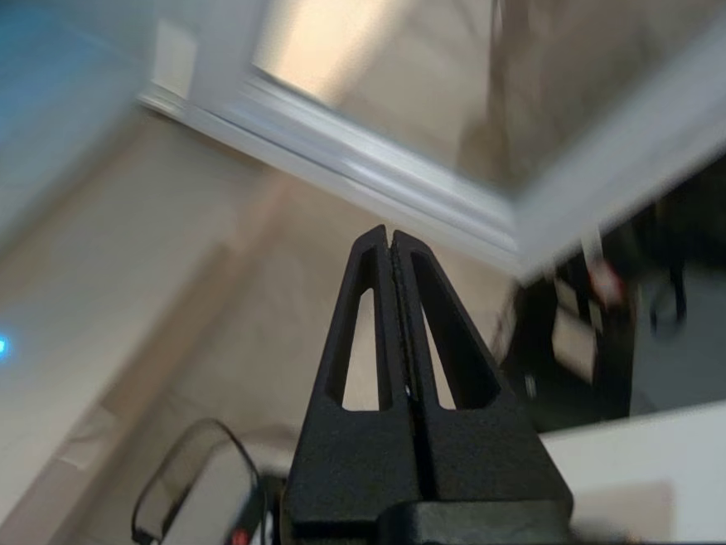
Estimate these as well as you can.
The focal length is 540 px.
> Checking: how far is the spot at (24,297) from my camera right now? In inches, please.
15.1
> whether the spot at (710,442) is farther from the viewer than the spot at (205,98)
No
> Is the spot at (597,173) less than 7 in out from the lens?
No
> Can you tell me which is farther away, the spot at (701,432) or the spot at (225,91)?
spot at (225,91)
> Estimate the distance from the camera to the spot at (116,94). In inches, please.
17.2
